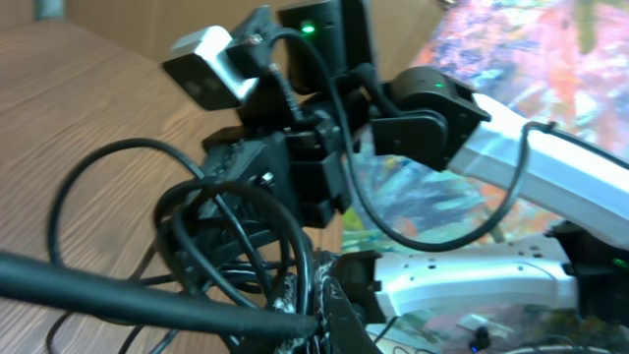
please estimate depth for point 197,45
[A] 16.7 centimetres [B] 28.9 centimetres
[A]
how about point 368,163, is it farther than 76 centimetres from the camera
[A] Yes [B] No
[A]
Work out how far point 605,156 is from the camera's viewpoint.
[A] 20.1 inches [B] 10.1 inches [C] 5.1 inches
[B]
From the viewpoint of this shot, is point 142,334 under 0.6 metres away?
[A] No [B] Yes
[B]
